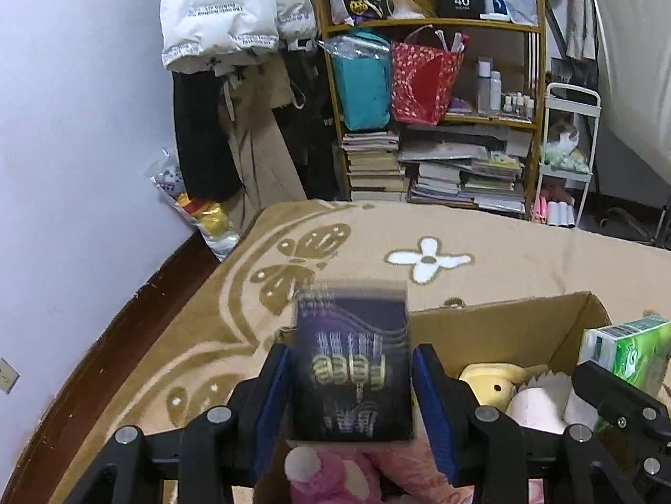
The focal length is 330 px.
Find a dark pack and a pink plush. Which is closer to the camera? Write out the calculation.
Dark pack: pixel (352, 373), depth: about 10.6 cm
Pink plush: pixel (336, 500), depth: about 13.5 cm
Depths: 10.6 < 13.5
Closer to the camera: dark pack
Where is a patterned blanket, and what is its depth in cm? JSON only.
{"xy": [462, 241], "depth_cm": 44.5}
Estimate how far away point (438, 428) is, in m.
0.079
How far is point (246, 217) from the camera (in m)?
1.130
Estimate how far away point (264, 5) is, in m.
0.576
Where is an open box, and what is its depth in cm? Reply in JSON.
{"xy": [509, 326], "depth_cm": 22.1}
